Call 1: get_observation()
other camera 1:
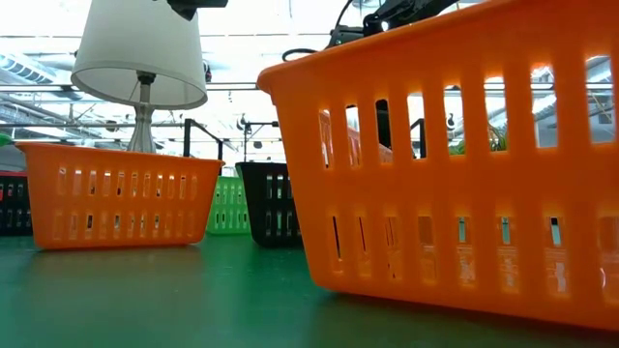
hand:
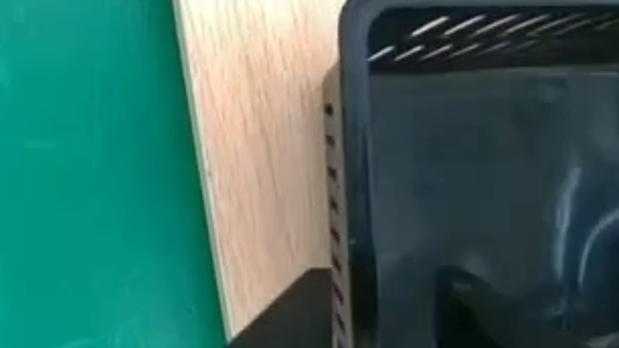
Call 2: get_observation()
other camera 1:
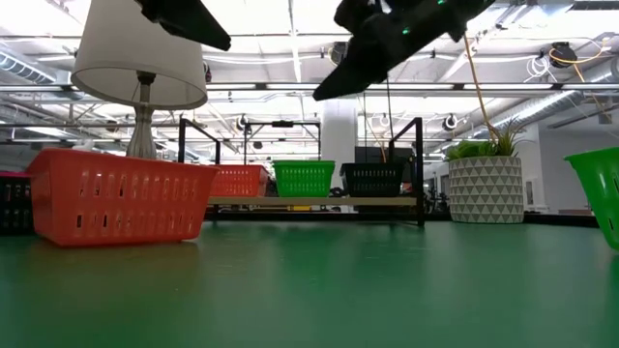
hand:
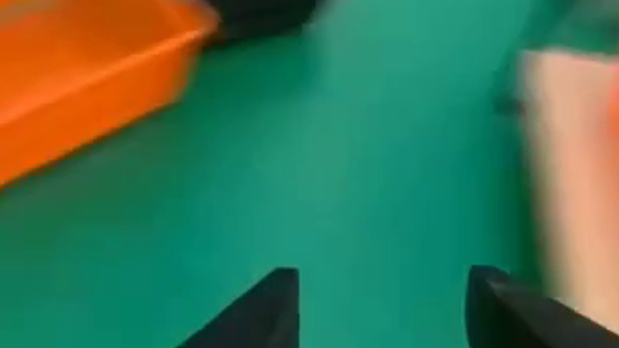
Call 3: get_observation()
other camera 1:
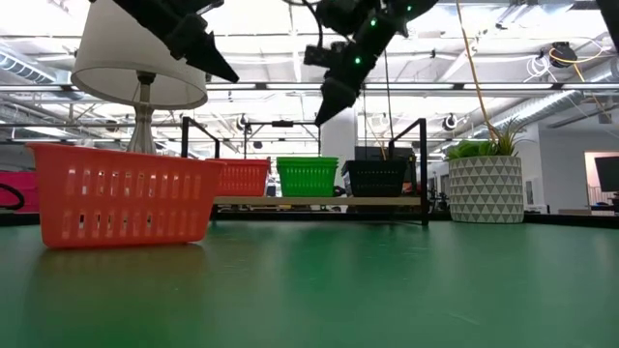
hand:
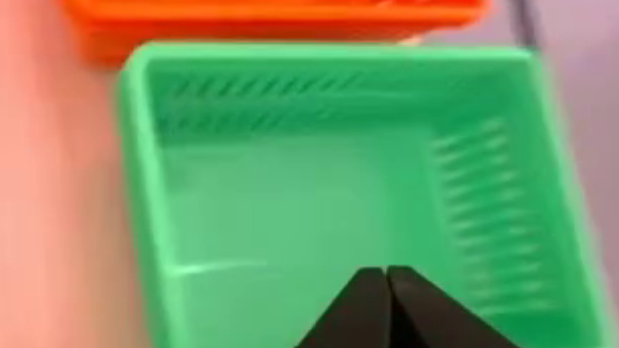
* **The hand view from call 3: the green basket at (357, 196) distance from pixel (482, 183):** 5 cm
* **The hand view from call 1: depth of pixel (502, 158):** 18 cm
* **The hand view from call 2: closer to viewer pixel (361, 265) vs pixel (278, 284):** pixel (278, 284)
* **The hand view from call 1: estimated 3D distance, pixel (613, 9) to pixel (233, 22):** 8 cm
